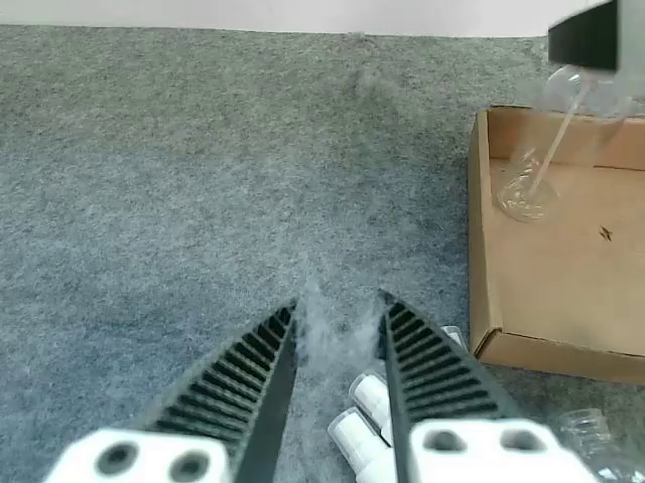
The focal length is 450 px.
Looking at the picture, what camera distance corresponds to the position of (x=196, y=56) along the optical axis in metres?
0.386

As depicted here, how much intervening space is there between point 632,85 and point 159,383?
23.8 cm

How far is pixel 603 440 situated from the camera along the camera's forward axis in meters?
0.208

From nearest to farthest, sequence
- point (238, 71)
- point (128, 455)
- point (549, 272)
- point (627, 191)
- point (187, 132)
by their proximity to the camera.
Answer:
point (128, 455), point (549, 272), point (627, 191), point (187, 132), point (238, 71)

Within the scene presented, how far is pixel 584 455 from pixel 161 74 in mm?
379

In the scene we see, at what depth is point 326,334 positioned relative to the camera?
0.804 feet

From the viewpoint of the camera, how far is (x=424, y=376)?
9.7 centimetres

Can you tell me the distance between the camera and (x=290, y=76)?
0.368 m

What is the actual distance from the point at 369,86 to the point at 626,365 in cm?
25.5

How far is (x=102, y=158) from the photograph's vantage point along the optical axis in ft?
1.057

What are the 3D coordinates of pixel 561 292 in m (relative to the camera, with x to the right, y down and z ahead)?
(0.132, 0.028, 0.253)

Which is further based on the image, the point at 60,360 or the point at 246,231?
the point at 246,231

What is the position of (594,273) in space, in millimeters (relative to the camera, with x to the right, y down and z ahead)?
(153, 18, 258)

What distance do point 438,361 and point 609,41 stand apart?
0.422 ft

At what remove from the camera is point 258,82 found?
365 mm

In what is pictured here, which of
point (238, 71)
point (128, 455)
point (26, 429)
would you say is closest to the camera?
point (128, 455)

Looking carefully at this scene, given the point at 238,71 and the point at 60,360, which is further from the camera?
the point at 238,71

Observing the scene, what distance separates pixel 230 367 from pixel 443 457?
0.162 ft

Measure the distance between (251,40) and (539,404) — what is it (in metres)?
0.350

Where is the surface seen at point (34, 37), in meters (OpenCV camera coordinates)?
(-0.259, -0.184, 0.409)

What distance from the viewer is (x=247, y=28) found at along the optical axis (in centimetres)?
40.5

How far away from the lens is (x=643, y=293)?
0.251 meters

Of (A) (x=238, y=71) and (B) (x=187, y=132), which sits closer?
(B) (x=187, y=132)
